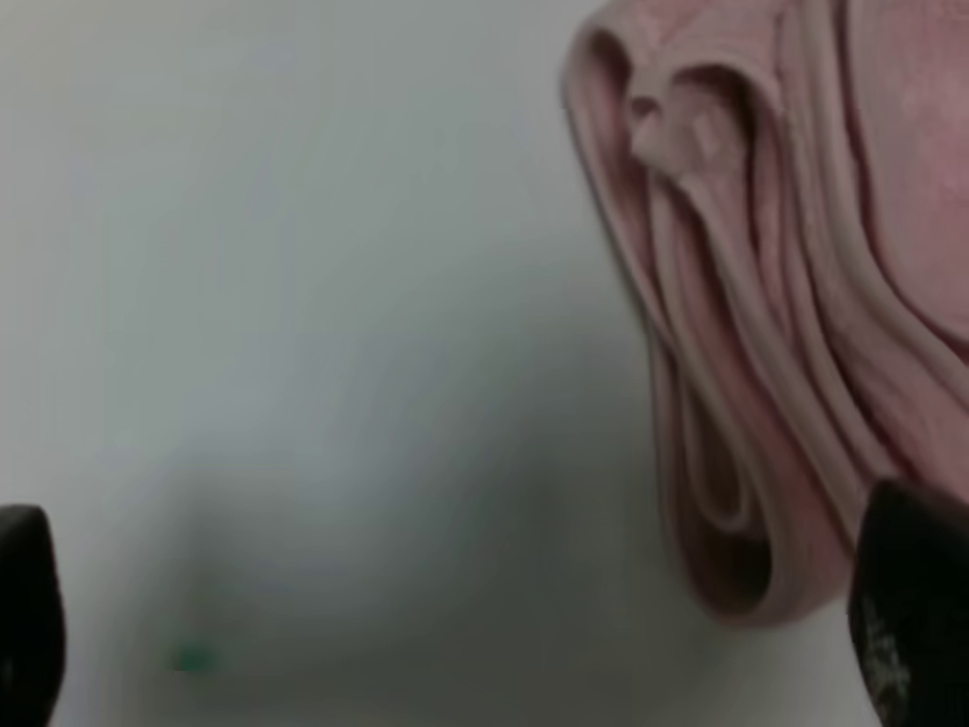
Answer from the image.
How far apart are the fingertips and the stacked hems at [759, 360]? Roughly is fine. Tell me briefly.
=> 102 mm.
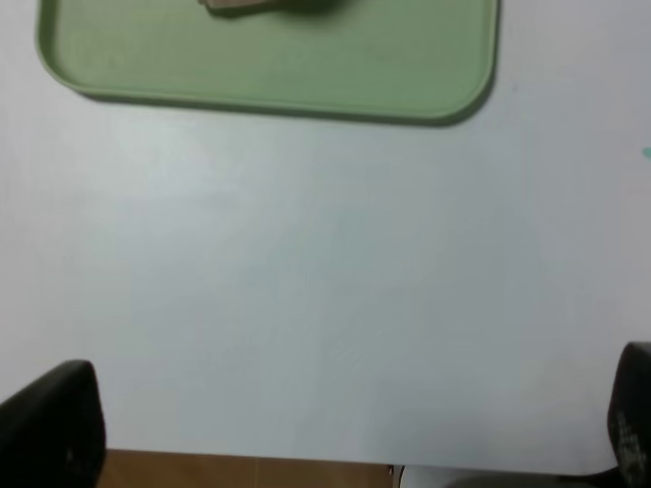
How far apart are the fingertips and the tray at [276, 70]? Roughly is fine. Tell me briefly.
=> 289 mm.
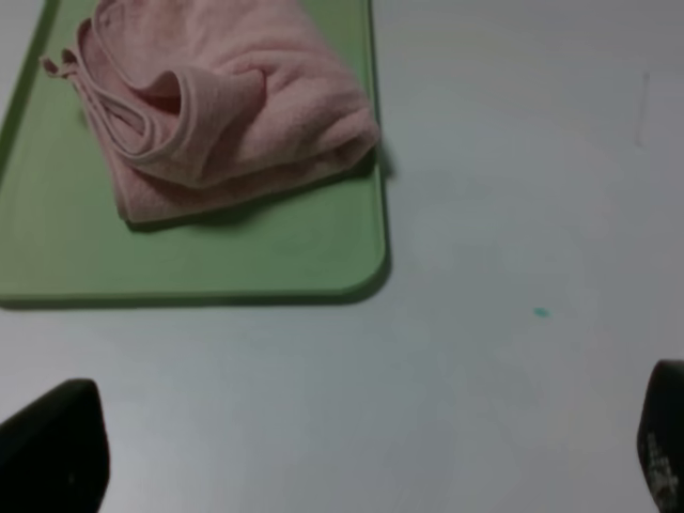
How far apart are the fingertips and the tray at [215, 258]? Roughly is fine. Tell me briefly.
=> 321 mm.
